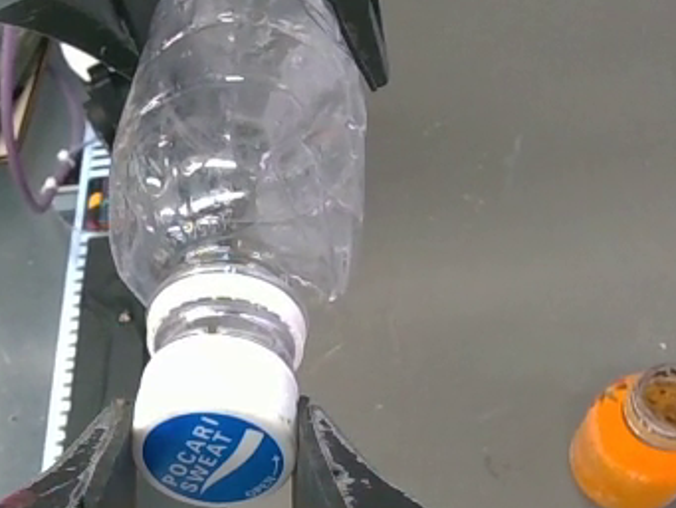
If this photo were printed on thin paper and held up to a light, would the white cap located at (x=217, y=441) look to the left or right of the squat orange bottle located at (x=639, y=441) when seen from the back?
right
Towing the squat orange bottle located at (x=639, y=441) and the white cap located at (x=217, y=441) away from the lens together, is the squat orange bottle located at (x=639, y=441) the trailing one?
no
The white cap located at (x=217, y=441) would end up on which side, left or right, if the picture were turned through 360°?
left
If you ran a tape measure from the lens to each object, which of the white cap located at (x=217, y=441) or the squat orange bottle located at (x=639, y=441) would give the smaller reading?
the white cap
